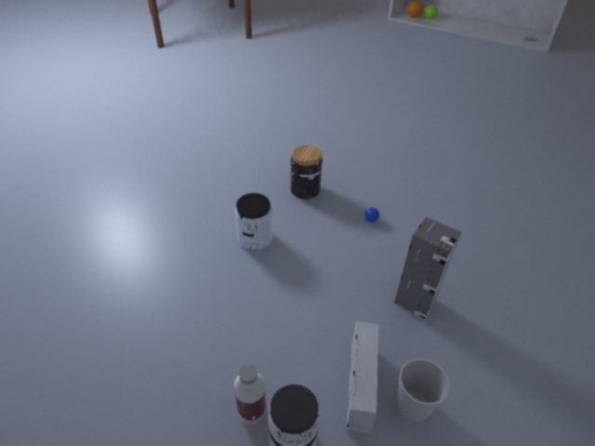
1. I need to know: is the box located at [363, 378] over 40 cm from the camera?
Yes.
2. What is the true 3D distance from the jar located at [254, 221] to the box located at [363, 378]?
44 cm.
3. Estimate the real-world distance between the spot at [571, 184] and the bottle located at [250, 395].
113 cm.
4. Estimate the depth separation of the spot at [317, 153] relative to the spot at [421, 386].
35 cm.
5. Figure out the depth difference between the jar located at [254, 221] and the closer bottle located at [250, 395]
30 cm.
6. Give the depth of the spot at [571, 184] relative to the camera.
137 cm.
7. What's the distance from my viewpoint to the spot at [233, 135]?
152 cm.
